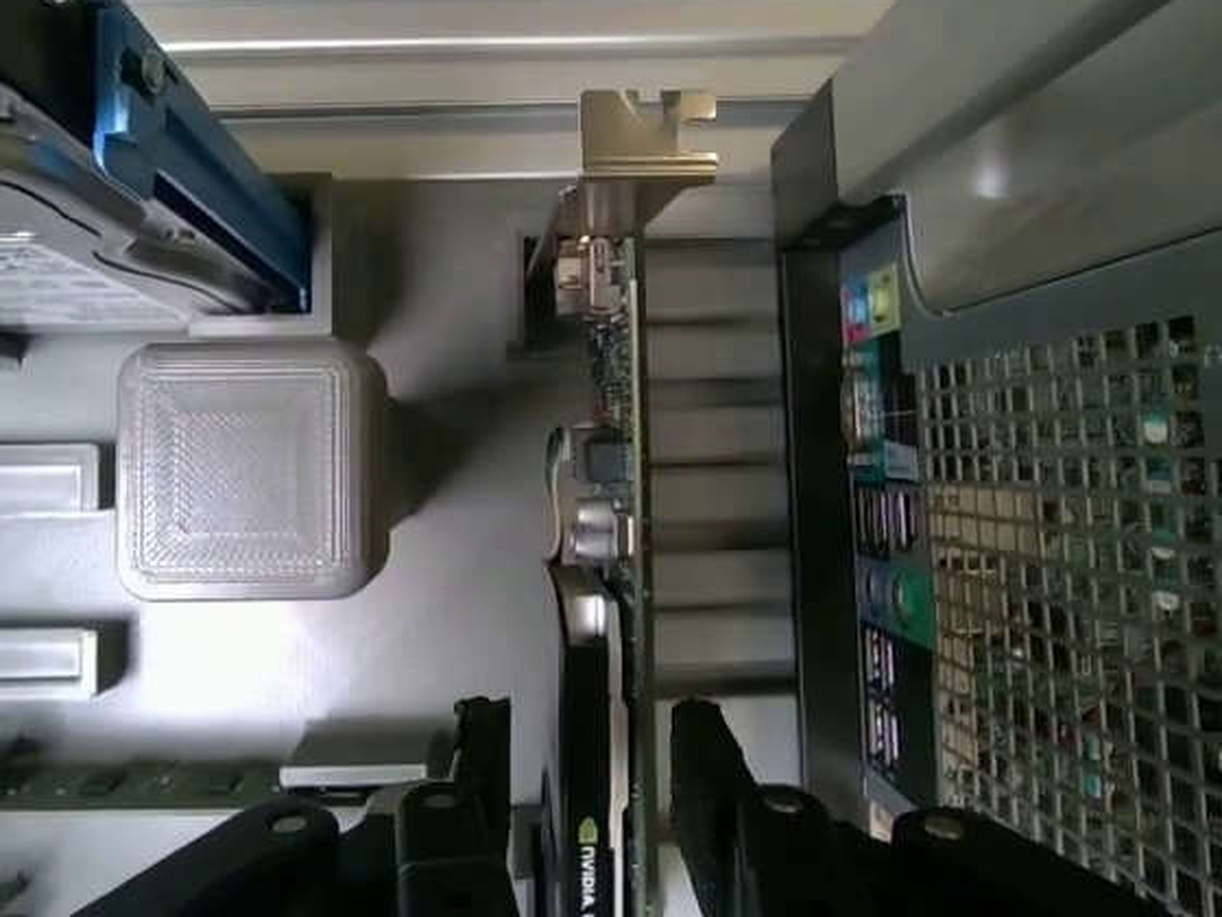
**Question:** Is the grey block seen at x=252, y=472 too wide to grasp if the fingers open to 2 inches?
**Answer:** no

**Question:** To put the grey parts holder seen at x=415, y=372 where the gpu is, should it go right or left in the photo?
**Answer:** right

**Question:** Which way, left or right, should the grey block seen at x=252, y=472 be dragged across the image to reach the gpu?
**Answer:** right

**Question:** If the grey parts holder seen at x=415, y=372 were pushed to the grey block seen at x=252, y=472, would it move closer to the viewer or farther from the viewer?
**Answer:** closer

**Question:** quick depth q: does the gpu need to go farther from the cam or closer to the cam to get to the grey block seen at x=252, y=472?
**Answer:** closer

